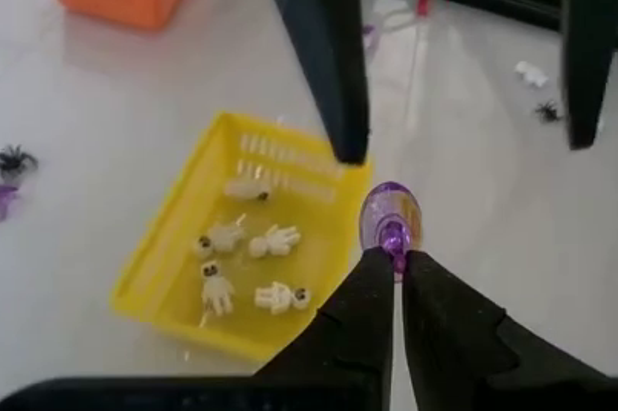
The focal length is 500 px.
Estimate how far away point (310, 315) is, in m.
0.313
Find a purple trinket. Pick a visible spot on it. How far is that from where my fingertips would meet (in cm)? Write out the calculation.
Where the fingertips would meet: at (398, 272), depth ≈ 11.0 cm
Purple trinket: at (391, 218), depth ≈ 11.6 cm
Ahead = object depth − fingertip depth = 11.6 − 11.0 = 0.6 cm
Right of the fingertips ≈ -0.1 cm
Down from the fingertips ≈ -1.1 cm
Straight-line distance = √(ahead² + right² + down²) = √(0.6² + (-0.1)² + (-1.1)²) = 1.3 cm
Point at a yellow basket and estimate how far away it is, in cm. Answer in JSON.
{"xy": [172, 249], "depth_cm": 29.8}
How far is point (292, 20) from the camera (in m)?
0.112
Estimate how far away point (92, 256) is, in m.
0.314
